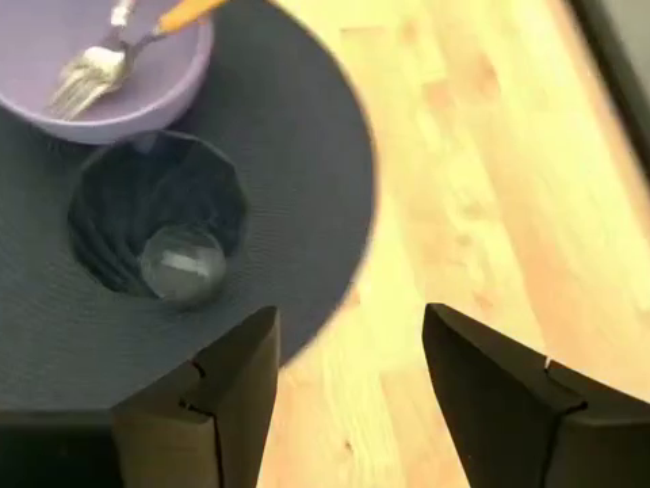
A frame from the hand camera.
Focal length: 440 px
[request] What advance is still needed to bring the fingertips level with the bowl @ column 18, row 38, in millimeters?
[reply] around 233 mm
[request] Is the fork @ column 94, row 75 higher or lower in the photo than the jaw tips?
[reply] higher
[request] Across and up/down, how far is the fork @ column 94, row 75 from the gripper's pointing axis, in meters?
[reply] left 0.167 m, then up 0.061 m
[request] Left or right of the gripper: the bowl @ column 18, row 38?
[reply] left
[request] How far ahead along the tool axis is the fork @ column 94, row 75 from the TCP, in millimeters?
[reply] around 247 mm
